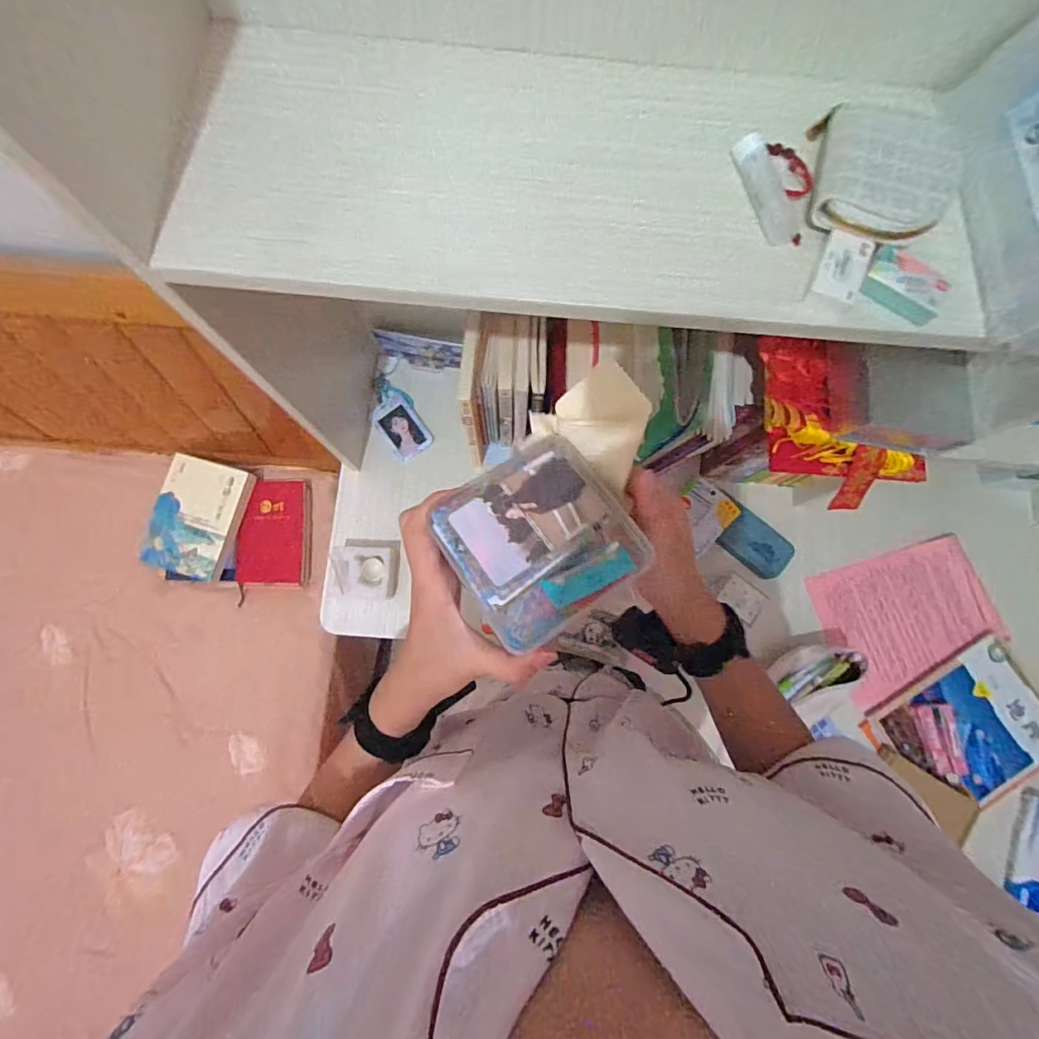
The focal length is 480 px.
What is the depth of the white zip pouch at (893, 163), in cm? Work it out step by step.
Edge pixels: (814, 171), (960, 171)
True span: about 10.3 cm
Span in the image = 960 - 814 = 146 px
Distance from the camera = focal length * true span / span in the image = 480 * 10.3 / 146 = 33.9 cm
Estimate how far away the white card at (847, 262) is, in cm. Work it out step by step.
Edge pixels: (854, 234), (831, 300)
True span: about 4.9 cm
Span in the image = sqrt((854 - 831)^2 + (300 - 234)^2) = 70 px
Distance from the camera = focal length * true span / span in the image = 480 * 4.9 / 70 = 33.6 cm
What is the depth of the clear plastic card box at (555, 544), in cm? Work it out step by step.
Edge pixels: (467, 592), (611, 488)
True span: about 11.1 cm
Span in the image = sqrt((611 - 467)^2 + (592 - 488)^2) = 178 px
Distance from the camera = focal length * true span / span in the image = 480 * 11.1 / 178 = 29.9 cm
